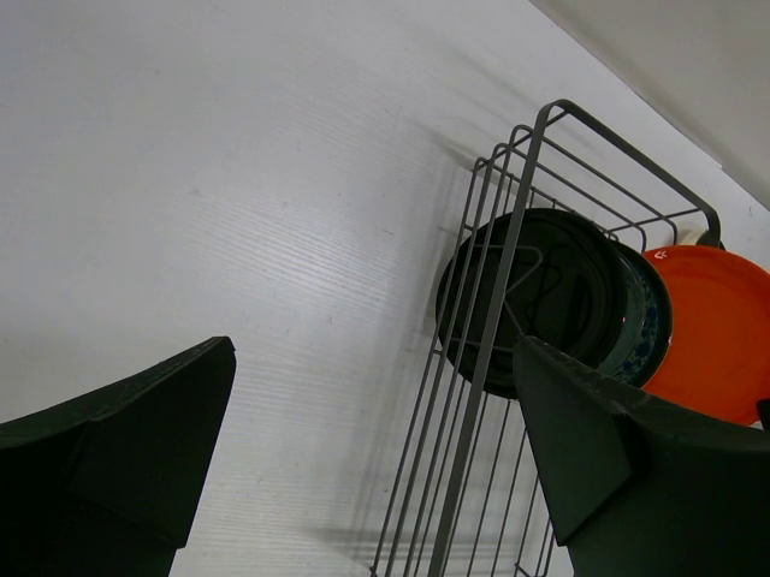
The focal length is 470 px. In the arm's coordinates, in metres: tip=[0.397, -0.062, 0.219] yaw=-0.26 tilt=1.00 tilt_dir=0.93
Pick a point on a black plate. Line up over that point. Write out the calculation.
Black plate: at (568, 303)
Spot straight below the gripper: (230, 321)
Offset right in the picture ~ 0.218 m
Offset up in the picture ~ 0.012 m
Picture right, in the arm's axes = (cos(yaw), sin(yaw)) = (cos(-0.26), sin(-0.26)) = (0.966, -0.257)
Picture up, in the arm's axes = (-sin(yaw), cos(yaw)) = (0.257, 0.966)
Move = offset right * picture right + offset up * picture up = 0.218 * (0.966, -0.257) + 0.012 * (0.257, 0.966) = (0.214, -0.044) m
Target = tip + move = (0.397, -0.062) + (0.214, -0.044) = (0.611, -0.106) m
Distance to move = sqrt(0.214**2 + (-0.044)**2) = 0.218 m
Lined up before moving (within 0.02 m)? 0.218 >= 0.02, so no
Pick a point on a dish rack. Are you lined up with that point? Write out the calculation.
Dish rack: at (466, 447)
Spot straight below the gripper: (230, 321)
Offset right in the picture ~ 0.121 m
Offset up in the picture ~ -0.078 m
Picture right, in the arm's axes = (cos(yaw), sin(yaw)) = (cos(-0.26), sin(-0.26)) = (0.966, -0.257)
Picture up, in the arm's axes = (-sin(yaw), cos(yaw)) = (0.257, 0.966)
Move = offset right * picture right + offset up * picture up = 0.121 * (0.966, -0.257) + (-0.078) * (0.257, 0.966) = (0.097, -0.106) m
Target = tip + move = (0.397, -0.062) + (0.097, -0.106) = (0.494, -0.168) m
Distance to move = sqrt(0.097**2 + (-0.106)**2) = 0.144 m
Lined up (within 0.02 m)? 0.144 >= 0.02, so no
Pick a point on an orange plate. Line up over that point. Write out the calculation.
Orange plate: at (712, 373)
Spot straight below the gripper: (230, 321)
Offset right in the picture ~ 0.350 m
Offset up in the picture ~ -0.047 m
Picture right, in the arm's axes = (cos(yaw), sin(yaw)) = (cos(-0.26), sin(-0.26)) = (0.966, -0.257)
Picture up, in the arm's axes = (-sin(yaw), cos(yaw)) = (0.257, 0.966)
Move = offset right * picture right + offset up * picture up = 0.350 * (0.966, -0.257) + (-0.047) * (0.257, 0.966) = (0.326, -0.135) m
Target = tip + move = (0.397, -0.062) + (0.326, -0.135) = (0.723, -0.197) m
Distance to move = sqrt(0.326**2 + (-0.135)**2) = 0.353 m
Lined up before moving (within 0.02 m)? 0.353 >= 0.02, so no
